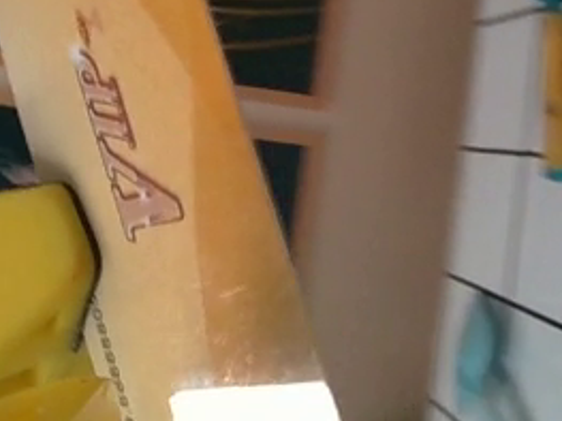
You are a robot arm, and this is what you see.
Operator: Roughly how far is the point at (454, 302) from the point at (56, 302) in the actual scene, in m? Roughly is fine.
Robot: Just about 0.56 m.
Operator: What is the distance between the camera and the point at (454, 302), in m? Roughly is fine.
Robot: It's about 0.66 m away.
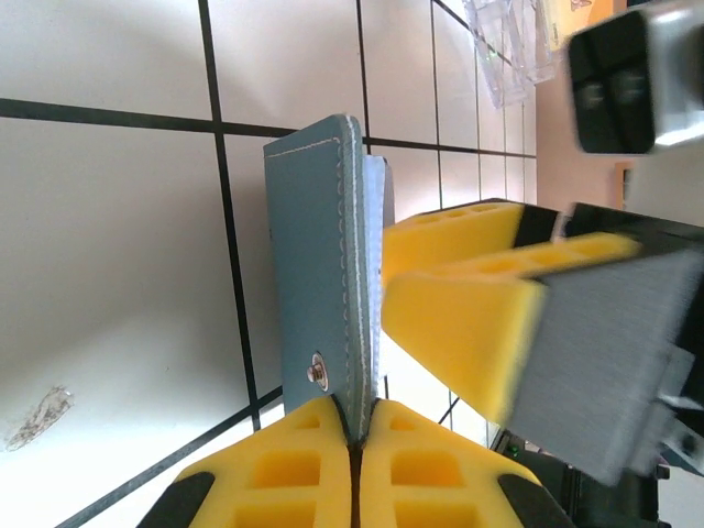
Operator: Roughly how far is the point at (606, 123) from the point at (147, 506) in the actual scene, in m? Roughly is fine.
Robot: Just about 0.19 m.
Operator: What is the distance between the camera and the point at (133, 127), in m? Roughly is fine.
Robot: It's about 0.12 m away.
